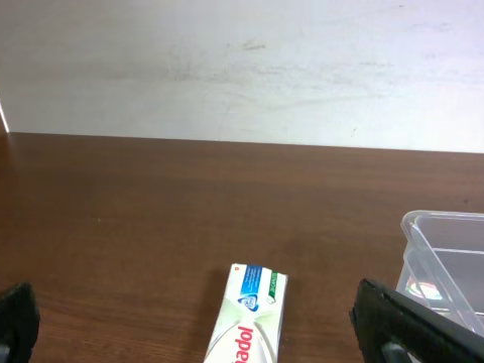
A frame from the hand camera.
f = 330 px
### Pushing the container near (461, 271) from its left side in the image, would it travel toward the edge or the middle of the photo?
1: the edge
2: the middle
1

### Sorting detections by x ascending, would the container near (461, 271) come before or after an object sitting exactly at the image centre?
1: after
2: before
1

